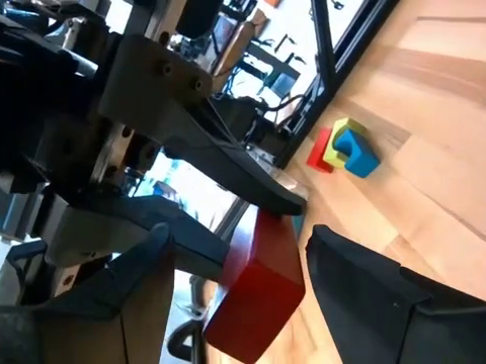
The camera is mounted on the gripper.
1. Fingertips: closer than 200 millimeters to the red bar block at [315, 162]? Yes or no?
no
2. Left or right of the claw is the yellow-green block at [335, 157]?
right
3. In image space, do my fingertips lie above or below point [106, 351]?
above
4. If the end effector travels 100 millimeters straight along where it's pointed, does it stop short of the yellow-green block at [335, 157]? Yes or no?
yes
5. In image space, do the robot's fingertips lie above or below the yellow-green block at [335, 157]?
below
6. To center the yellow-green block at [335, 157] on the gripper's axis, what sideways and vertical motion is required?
right by 156 millimeters, then down by 58 millimeters
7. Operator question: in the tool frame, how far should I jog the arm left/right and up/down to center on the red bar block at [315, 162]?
right by 143 millimeters, then down by 77 millimeters
